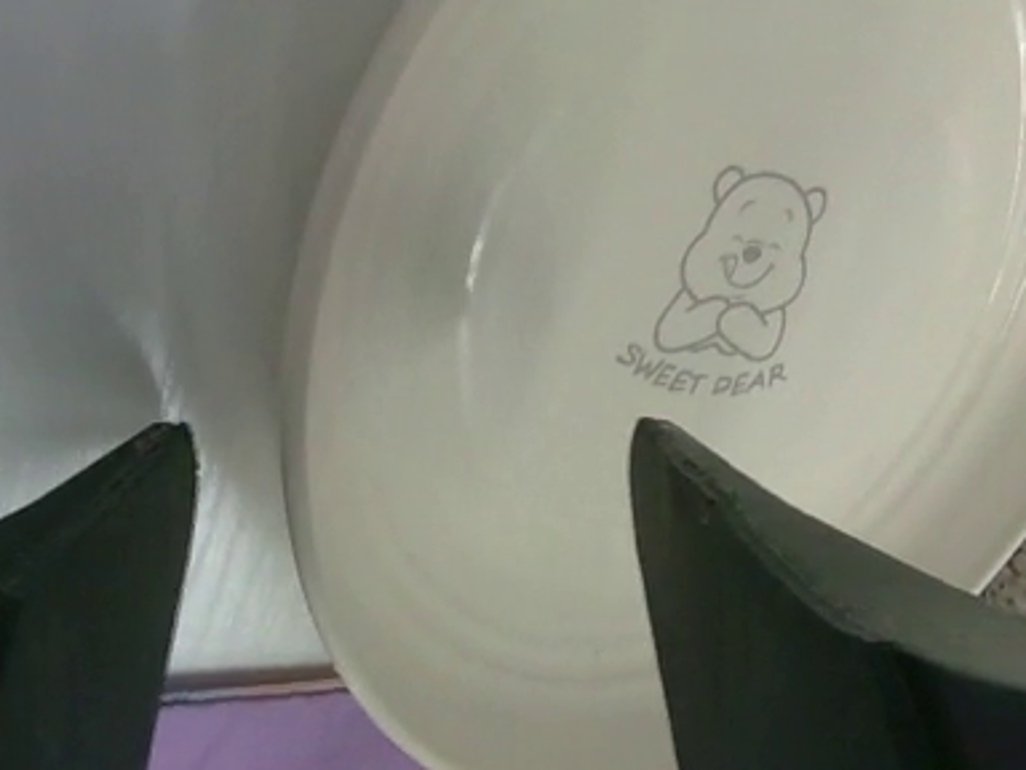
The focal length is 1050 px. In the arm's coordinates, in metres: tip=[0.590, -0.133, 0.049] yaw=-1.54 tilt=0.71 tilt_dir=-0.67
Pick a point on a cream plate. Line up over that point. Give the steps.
Cream plate: pixel (770, 135)
Where the gripper would land: (348, 395)
Error right in the picture: about 0.083 m
Error up in the picture: about 0.033 m
Picture right, in the arm's axes = (cos(yaw), sin(yaw)) = (cos(-1.54), sin(-1.54)) = (0.031, -1.000)
Picture up, in the arm's axes = (-sin(yaw), cos(yaw)) = (1.000, 0.031)
Move = error right * picture right + error up * picture up = 0.083 * (0.031, -1.000) + 0.033 * (1.000, 0.031) = (0.036, -0.082) m
Goal = tip + move = (0.590, -0.133) + (0.036, -0.082) = (0.626, -0.215) m
Length of the move = sqrt(0.036^2 + (-0.082)^2) = 0.090 m
Lined up before the move (within 0.02 m)? 0.090 >= 0.02, so no
